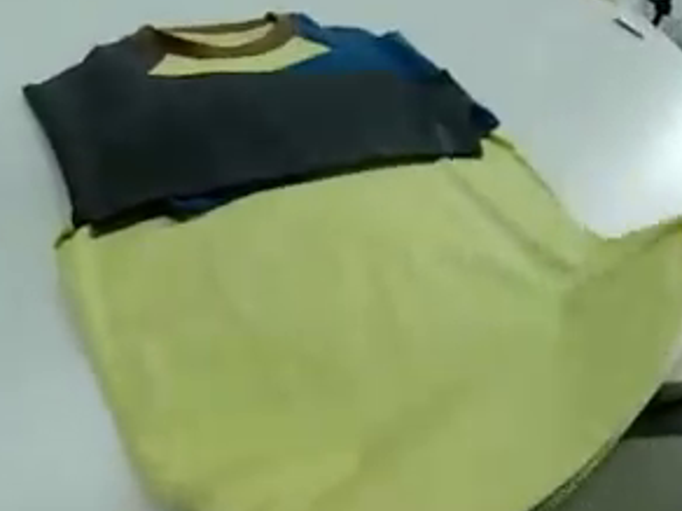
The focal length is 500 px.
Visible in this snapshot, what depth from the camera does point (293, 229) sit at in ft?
0.92

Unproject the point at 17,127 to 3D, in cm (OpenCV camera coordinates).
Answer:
(-20.8, -9.6, 27.4)

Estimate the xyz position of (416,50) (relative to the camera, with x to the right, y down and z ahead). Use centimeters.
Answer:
(8.1, -19.8, 44.9)

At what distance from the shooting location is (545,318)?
11.81 inches

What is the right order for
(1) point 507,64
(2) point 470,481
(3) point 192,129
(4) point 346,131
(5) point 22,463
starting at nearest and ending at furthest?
(5) point 22,463
(2) point 470,481
(3) point 192,129
(4) point 346,131
(1) point 507,64

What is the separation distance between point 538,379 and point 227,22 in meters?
0.38

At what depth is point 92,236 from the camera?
23.9cm

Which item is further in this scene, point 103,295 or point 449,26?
point 449,26

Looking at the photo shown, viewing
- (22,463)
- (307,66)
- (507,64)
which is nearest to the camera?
(22,463)

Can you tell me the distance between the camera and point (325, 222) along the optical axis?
0.949 ft

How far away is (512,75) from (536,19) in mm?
321

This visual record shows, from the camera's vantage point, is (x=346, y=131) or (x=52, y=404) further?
(x=346, y=131)

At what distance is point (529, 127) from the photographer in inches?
17.68

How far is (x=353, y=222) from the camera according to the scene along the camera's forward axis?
11.67 inches

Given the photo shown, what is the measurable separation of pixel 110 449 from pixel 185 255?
0.352ft

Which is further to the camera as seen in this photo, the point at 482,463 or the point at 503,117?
the point at 503,117

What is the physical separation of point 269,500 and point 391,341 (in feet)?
0.35

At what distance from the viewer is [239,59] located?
0.37 m

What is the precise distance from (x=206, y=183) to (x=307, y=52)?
18.9 centimetres

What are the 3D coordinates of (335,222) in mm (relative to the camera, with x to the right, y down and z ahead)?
(-3, -19, 291)

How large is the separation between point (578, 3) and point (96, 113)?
118.3 centimetres

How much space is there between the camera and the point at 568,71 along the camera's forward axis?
611 mm

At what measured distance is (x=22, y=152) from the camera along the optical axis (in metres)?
0.26
